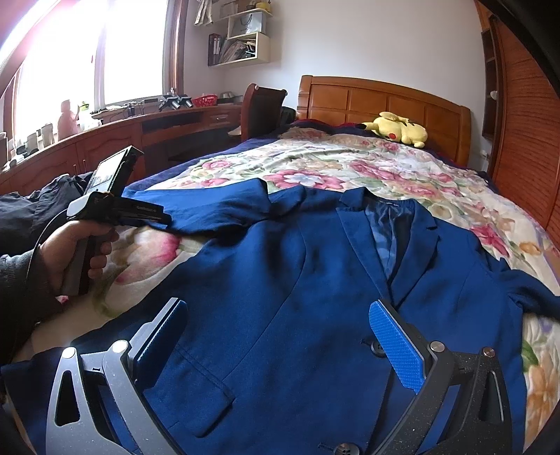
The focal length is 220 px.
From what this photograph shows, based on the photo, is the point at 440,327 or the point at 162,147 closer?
the point at 440,327

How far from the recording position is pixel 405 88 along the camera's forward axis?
1195mm

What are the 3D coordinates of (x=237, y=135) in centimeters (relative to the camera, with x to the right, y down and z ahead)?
(-29.2, -71.8, 152.5)

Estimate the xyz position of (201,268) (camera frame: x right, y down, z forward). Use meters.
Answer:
(-0.092, 0.045, 0.257)

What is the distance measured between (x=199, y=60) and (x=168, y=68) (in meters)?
0.320

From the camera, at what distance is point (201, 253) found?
28.5 cm

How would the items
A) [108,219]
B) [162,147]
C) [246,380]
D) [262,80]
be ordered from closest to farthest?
[246,380] < [108,219] < [162,147] < [262,80]

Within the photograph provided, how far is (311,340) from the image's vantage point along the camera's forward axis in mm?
187

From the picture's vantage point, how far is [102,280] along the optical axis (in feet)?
0.763

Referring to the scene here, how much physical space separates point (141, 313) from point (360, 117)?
5.640 feet

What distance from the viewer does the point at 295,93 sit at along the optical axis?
5.249 feet

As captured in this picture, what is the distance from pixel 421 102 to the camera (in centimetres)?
118.0

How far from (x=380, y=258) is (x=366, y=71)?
1.745 meters

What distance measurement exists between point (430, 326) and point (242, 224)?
286mm

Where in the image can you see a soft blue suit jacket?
(315, 280)

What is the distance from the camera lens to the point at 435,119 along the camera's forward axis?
3.865ft

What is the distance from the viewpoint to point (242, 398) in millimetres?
142

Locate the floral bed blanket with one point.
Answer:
[350,165]

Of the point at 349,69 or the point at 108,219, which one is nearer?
the point at 108,219
